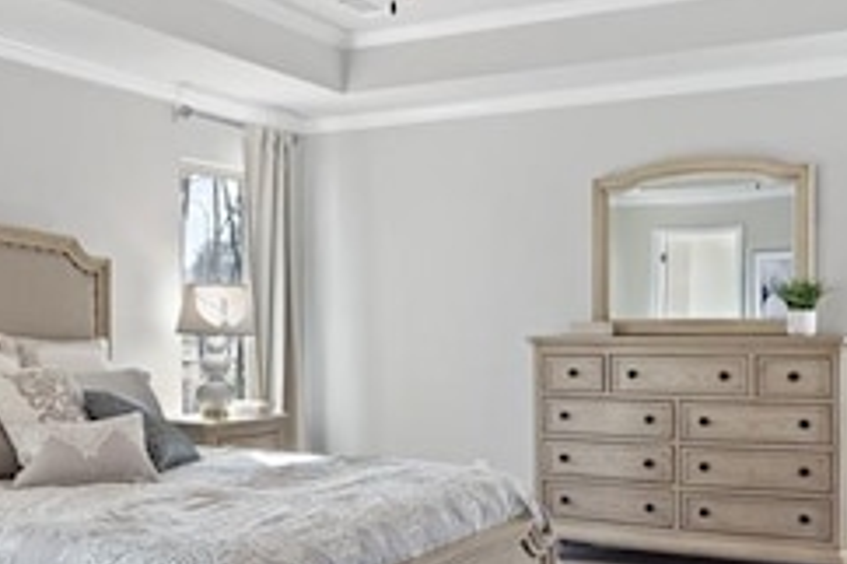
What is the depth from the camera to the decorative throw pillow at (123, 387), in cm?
469.5
